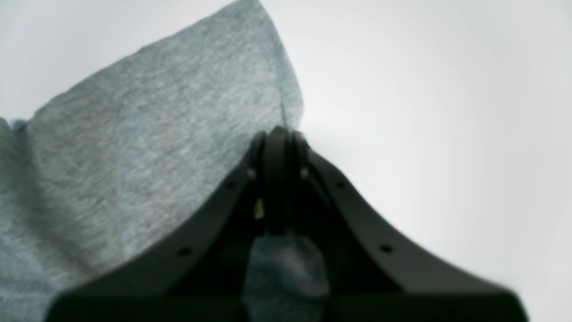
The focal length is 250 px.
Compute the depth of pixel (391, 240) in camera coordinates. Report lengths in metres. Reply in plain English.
Pixel (391, 240) lies at roughly 0.061 m from the camera.
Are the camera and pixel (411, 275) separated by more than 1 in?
Yep
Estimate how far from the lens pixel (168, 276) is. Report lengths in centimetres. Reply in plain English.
Pixel (168, 276) sits 5.0 cm from the camera.
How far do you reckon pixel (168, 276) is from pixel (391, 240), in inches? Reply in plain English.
The vector from pixel (168, 276) to pixel (391, 240) has a length of 2.0 in.
